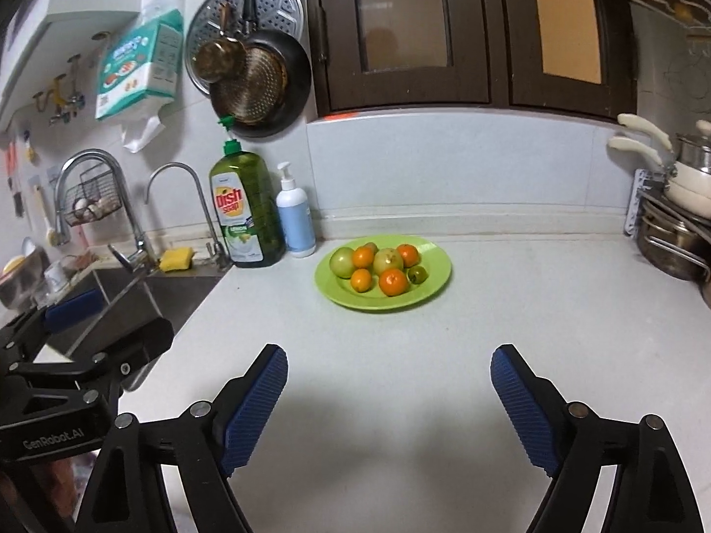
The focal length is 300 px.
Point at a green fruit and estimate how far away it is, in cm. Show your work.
Location: (342, 267)
Endpoints: (339, 248), (344, 278)
Apparent span = sqrt((344 - 339)**2 + (278 - 248)**2) = 30 px
Real span ~ 4.9 cm
Depth = focal length * real span / apparent span = 300 * 4.9 / 30 = 49.0 cm
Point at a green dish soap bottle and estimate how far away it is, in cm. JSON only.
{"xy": [242, 191], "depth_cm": 47.6}
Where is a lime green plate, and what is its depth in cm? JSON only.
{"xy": [434, 260], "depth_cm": 50.2}
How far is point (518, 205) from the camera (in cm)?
58.3
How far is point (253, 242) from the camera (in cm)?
52.7
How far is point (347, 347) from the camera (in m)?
0.367
